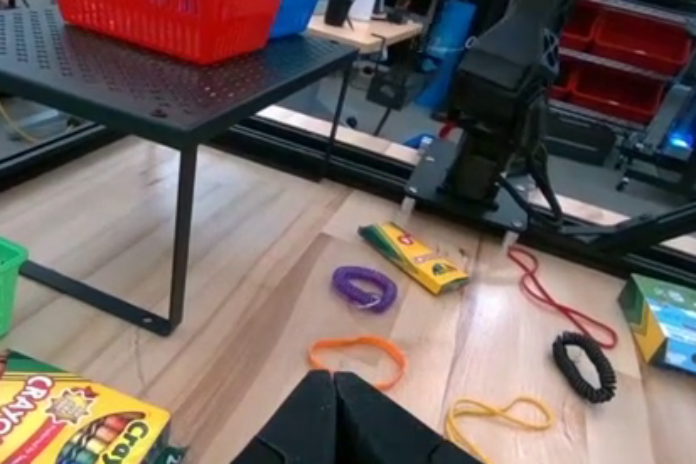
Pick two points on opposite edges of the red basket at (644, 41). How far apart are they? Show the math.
True size ≈ 55.3 cm
Edges: (595, 30), (689, 53)
Apparent size = sqrt((689 - 595)^2 + (53 - 30)^2) = 97 px
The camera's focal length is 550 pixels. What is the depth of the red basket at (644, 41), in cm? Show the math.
Distance = focal length * true size / apparent size = 550 * 55.3 / 97 = 313.6 cm
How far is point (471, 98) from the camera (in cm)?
50.1
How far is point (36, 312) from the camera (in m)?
0.347
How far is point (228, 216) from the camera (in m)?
0.493
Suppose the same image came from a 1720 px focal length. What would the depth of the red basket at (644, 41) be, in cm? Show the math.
Distance = focal length * true size / apparent size = 1720 * 55.3 / 97 = 980.6 cm
